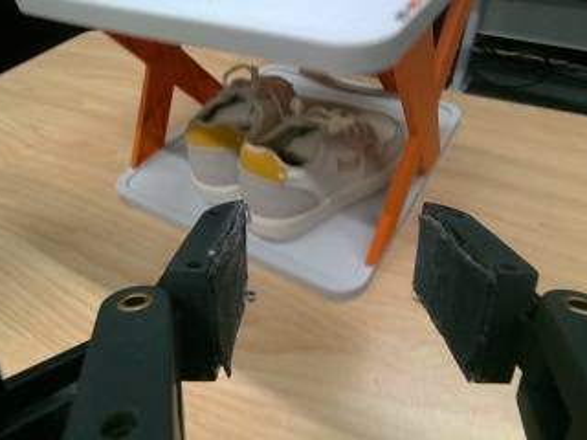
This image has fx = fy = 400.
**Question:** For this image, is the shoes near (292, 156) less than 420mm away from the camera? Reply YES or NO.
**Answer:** YES

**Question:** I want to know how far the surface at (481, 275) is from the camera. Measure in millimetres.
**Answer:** about 74mm

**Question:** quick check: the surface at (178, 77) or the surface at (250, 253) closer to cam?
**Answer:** the surface at (250, 253)

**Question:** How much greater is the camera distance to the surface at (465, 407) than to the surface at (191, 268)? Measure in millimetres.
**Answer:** about 143mm

